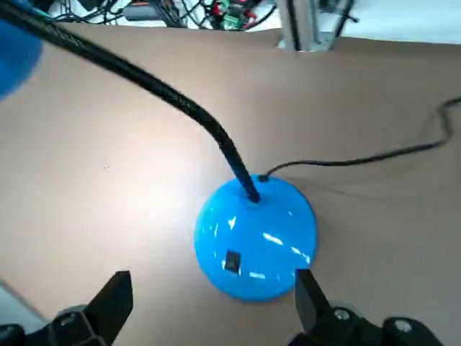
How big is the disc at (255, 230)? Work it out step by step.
Real size ≈ 13.6 cm
Edge pixels: (255, 175), (255, 300)
Apparent size = 300 - 175 = 125 px
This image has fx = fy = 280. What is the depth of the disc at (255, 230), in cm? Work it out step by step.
Distance = focal length * real size / apparent size = 280 * 13.6 / 125 = 30.5 cm
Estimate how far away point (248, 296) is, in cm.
28.0
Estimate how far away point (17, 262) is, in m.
0.414
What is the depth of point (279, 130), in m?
0.359
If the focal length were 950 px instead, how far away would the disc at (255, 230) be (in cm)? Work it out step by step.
Distance = focal length * real size / apparent size = 950 * 13.6 / 125 = 103.4 cm
